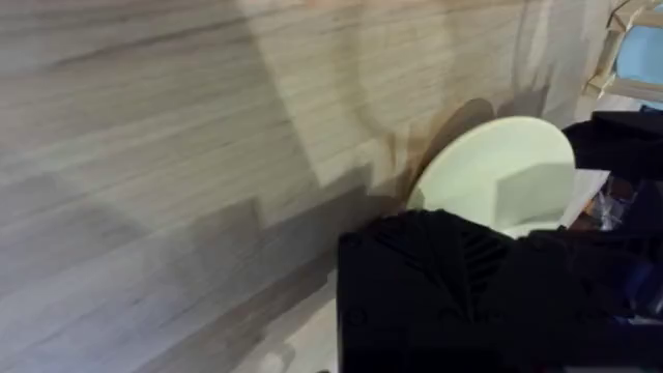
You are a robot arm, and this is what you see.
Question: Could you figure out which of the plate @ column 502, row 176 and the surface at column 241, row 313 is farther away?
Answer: plate @ column 502, row 176

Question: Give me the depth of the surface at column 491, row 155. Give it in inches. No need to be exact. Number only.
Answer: 8

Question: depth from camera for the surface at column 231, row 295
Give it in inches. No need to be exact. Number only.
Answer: 5

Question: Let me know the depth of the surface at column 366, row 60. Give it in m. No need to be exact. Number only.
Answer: 0.14

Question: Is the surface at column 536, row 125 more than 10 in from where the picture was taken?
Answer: No

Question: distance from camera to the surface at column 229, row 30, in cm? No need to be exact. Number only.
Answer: 10

